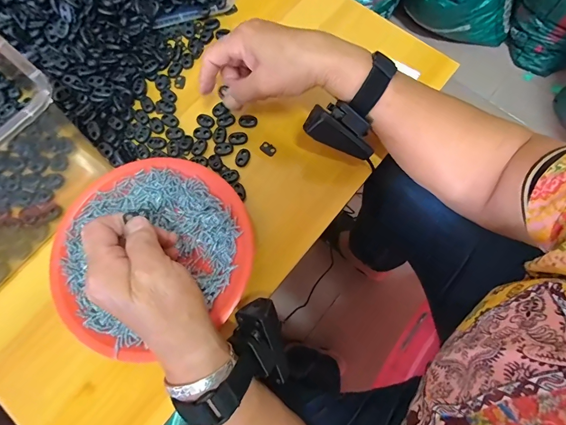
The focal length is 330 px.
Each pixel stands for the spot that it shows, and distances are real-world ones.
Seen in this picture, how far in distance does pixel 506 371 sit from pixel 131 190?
356 mm

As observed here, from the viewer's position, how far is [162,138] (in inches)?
15.16

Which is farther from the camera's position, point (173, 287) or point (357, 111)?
point (357, 111)

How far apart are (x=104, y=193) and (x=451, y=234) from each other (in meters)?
0.383

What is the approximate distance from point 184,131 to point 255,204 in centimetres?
11.9

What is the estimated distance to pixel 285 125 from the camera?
15.20 inches

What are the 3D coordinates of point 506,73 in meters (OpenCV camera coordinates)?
(0.670, -0.416, 0.980)

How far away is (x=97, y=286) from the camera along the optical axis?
0.725 feet

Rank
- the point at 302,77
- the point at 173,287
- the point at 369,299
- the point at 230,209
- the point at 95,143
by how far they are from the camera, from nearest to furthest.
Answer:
the point at 173,287, the point at 302,77, the point at 230,209, the point at 95,143, the point at 369,299

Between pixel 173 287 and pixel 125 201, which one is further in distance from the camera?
pixel 125 201

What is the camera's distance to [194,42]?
420mm

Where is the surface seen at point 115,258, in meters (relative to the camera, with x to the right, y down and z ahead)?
(-0.115, 0.031, 0.229)

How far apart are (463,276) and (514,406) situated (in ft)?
0.681

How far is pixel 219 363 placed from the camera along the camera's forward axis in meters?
0.243

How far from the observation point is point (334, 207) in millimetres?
379

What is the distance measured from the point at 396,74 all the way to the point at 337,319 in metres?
0.748

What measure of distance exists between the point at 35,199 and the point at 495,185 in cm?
46.9

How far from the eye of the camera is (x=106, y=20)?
39.9 centimetres

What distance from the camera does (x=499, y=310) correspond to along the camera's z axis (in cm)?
24.6

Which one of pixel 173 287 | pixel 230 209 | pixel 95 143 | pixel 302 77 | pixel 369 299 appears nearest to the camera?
pixel 173 287

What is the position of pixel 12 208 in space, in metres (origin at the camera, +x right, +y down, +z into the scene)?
(-0.293, -0.004, 0.364)

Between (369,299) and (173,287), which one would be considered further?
(369,299)

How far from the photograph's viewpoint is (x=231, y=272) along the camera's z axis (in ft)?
1.077
